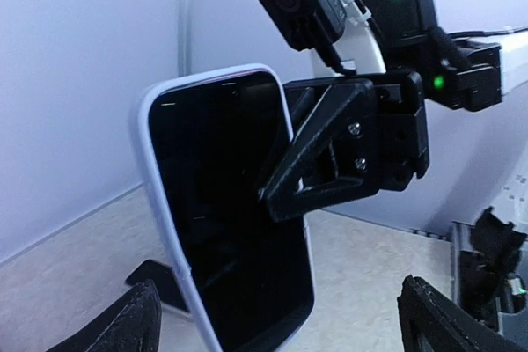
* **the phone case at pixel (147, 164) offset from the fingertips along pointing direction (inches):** 0.8
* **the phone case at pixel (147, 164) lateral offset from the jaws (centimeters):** left 4.2
